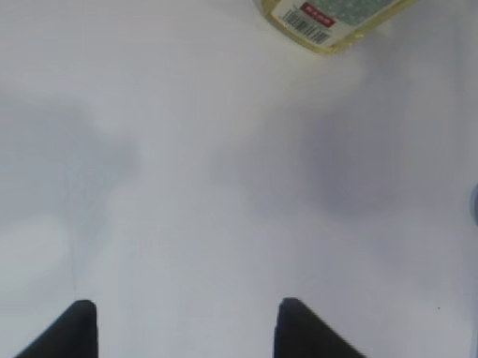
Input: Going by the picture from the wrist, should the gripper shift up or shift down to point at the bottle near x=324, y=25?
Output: up
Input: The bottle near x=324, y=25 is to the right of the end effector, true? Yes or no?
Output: yes
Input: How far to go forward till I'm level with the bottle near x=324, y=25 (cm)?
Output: 15.5
